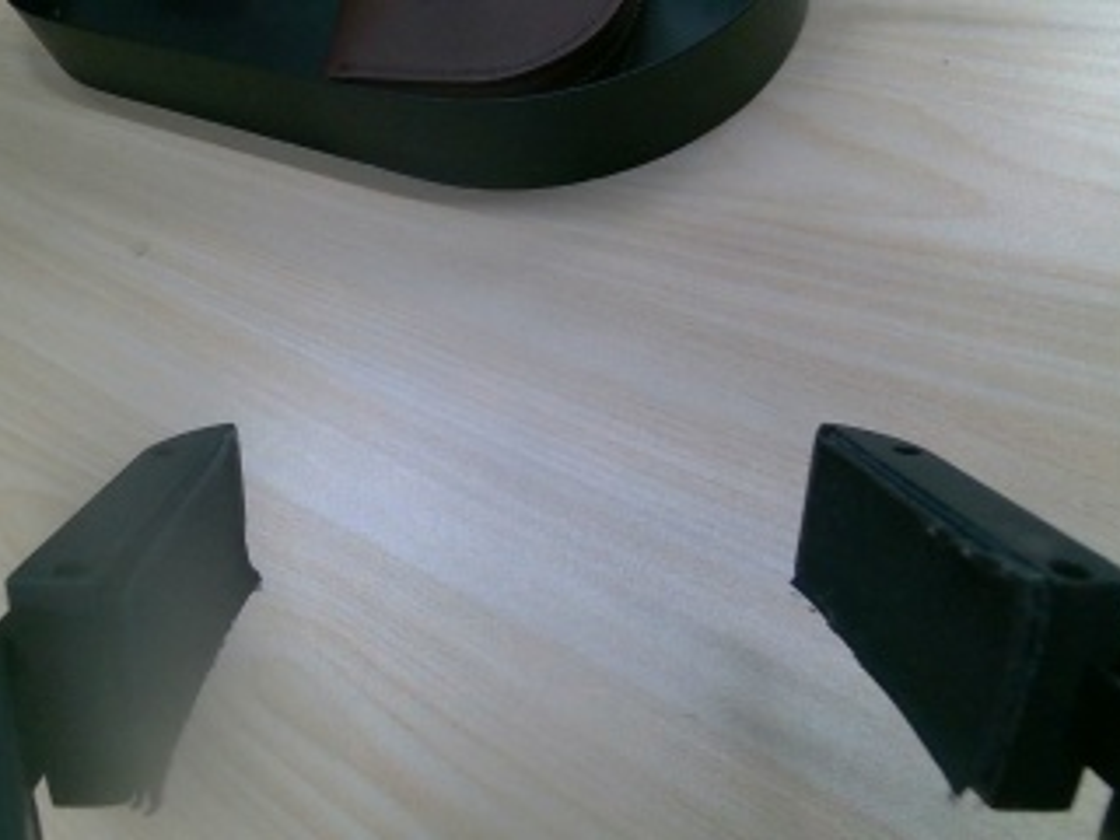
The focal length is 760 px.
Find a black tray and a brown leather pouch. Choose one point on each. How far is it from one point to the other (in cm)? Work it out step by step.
Black tray: pixel (215, 61), depth ≈ 21.7 cm
Brown leather pouch: pixel (453, 43), depth ≈ 19.5 cm
Difference in the image plane ≈ 6.8 cm
Depth difference = 21.7 - 19.5 = 2.2 cm
Total distance = √(difference in the image plane² + depth difference²) = √(6.8² + 2.2²) = 7.1 cm
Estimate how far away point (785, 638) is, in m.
0.14
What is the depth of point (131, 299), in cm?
22.0
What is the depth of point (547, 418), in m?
0.17
